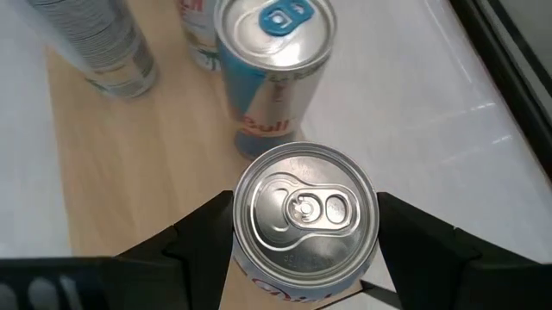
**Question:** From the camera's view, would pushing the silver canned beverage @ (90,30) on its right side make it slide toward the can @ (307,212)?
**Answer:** no

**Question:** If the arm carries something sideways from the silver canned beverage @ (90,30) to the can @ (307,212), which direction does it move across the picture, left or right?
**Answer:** right

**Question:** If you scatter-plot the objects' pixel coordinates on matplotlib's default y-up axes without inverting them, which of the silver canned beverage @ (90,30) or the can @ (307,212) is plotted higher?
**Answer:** the can

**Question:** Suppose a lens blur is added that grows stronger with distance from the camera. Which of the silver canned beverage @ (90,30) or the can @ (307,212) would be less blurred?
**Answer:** the can

